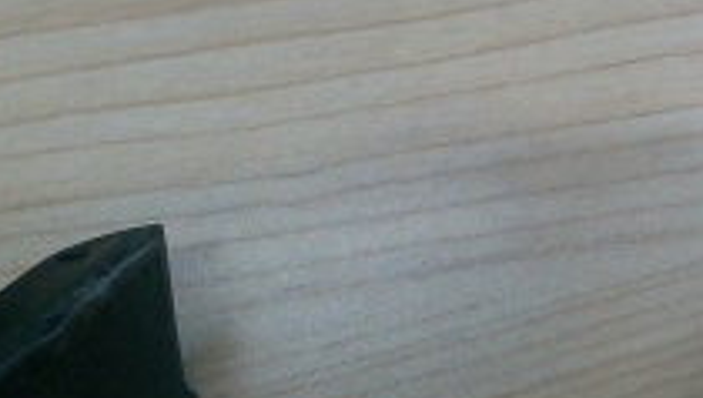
Under 0.21 metres from the camera, the spot at pixel (349, 389)?
[A] No [B] Yes
Answer:
B
What distance is there between the spot at pixel (246, 262) and the spot at pixel (657, 31)?
[A] 0.079 metres [B] 0.040 metres
Answer:
A
Is the spot at pixel (269, 65) nearer the camera than the spot at pixel (537, 249), or is it the reverse?
[A] the spot at pixel (537, 249) [B] the spot at pixel (269, 65)
Answer:
A
Find which of the spot at pixel (657, 31) and the spot at pixel (610, 356) lies farther from the camera.
[A] the spot at pixel (610, 356) [B] the spot at pixel (657, 31)
Answer:
B
